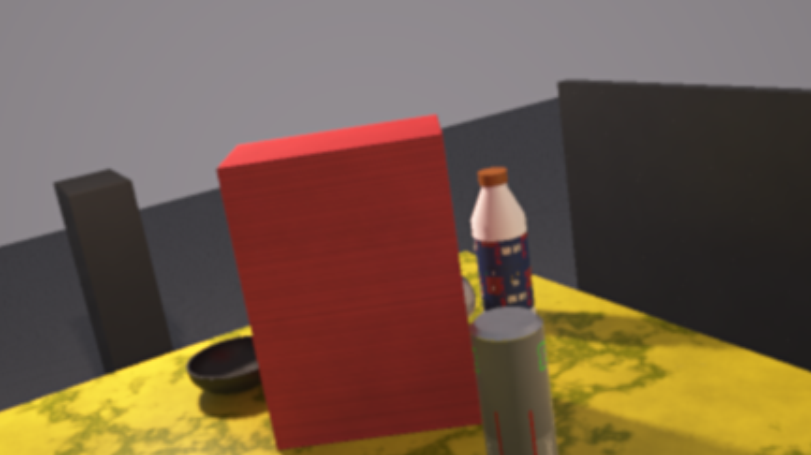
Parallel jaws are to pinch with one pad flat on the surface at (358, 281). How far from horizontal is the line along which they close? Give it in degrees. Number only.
0
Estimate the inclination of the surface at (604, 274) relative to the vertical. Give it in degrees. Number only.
0
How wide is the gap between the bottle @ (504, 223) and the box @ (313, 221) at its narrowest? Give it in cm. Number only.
10
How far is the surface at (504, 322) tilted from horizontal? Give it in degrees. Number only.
1
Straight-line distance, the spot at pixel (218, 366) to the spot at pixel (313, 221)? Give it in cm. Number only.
30
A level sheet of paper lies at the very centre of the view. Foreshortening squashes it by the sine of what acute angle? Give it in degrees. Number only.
17
